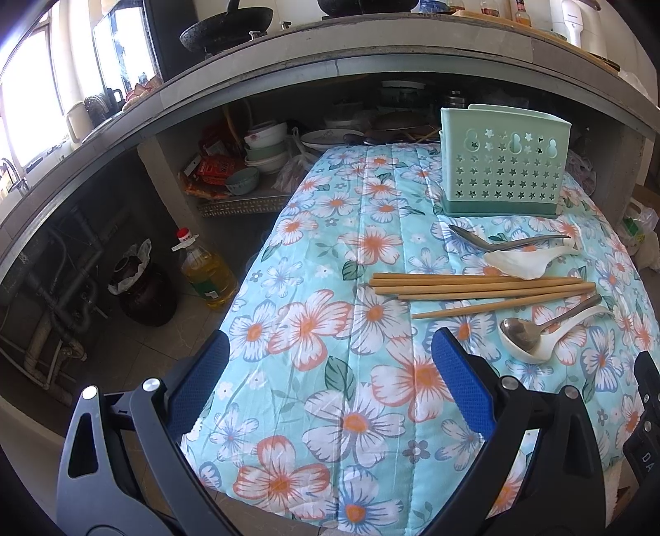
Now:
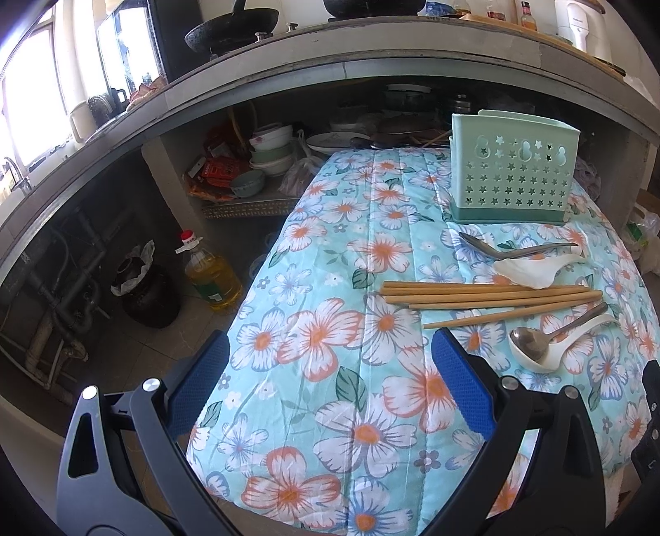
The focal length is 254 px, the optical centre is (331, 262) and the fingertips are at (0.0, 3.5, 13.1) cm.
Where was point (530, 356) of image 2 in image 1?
[520, 346]
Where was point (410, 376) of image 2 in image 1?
[398, 365]
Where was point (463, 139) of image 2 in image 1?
[452, 132]
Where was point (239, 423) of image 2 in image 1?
[230, 413]
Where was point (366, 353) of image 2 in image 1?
[355, 343]
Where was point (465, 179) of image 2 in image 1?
[455, 173]
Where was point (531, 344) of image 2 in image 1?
[521, 335]
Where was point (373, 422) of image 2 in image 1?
[362, 411]
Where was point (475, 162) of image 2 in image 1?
[465, 155]
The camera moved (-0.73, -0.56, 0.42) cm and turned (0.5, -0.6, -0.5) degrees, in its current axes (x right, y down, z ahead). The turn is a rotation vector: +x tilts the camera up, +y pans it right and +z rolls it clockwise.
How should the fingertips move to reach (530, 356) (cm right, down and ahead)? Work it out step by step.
Same point in image 1: (520, 346)
Lens distortion: too large to triangulate
Estimated depth ≈ 14.5 cm
Right of the camera ≈ 15.7 cm
Down from the camera ≈ 7.5 cm
Offset = (right, down, depth) - fingertips = (15.7, 7.5, 14.5) - (0.0, 3.5, 13.1) = (15.7, 4.0, 1.4) cm
Would the fingertips close on that exact spot? no
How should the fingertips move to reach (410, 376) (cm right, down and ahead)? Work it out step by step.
Same point in image 1: (398, 365)
Lens distortion: too large to triangulate
Estimated depth ≈ 16.9 cm
Right of the camera ≈ 5.8 cm
Down from the camera ≈ 8.5 cm
Offset = (right, down, depth) - fingertips = (5.8, 8.5, 16.9) - (0.0, 3.5, 13.1) = (5.8, 5.0, 3.8) cm
Would the fingertips close on that exact spot? no
